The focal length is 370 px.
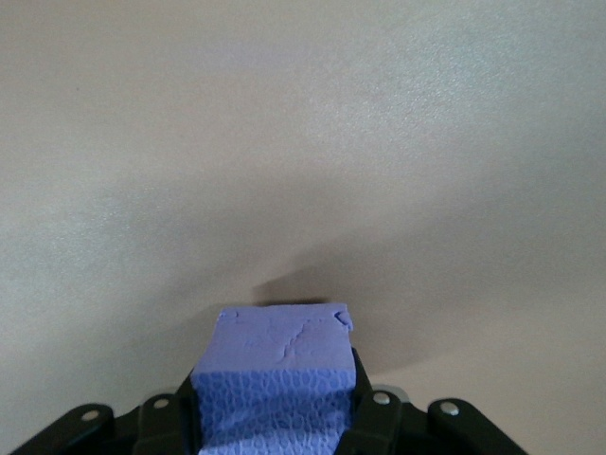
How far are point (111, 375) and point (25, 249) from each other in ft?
0.272

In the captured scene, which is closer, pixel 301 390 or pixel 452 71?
pixel 301 390

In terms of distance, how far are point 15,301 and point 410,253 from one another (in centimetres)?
21.5

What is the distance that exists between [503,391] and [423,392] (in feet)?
0.150

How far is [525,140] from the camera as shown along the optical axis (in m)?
0.182

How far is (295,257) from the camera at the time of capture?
193 mm

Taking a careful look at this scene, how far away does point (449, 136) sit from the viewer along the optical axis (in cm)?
18.1

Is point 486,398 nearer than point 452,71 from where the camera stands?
No

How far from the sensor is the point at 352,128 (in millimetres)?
180

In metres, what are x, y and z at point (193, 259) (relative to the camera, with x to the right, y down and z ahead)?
(-0.059, 0.016, 0.193)

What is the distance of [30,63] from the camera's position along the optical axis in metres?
0.175

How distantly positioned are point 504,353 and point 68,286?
24.2cm

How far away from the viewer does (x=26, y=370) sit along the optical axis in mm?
205

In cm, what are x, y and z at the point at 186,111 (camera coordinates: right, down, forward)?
(-5.8, -5.8, 17.9)

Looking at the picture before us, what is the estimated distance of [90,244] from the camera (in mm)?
191

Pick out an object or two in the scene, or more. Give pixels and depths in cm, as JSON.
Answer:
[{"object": "purple block", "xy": [274, 373], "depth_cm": 11.8}]

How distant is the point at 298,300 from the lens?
7.77 inches

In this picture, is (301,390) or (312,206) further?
(312,206)
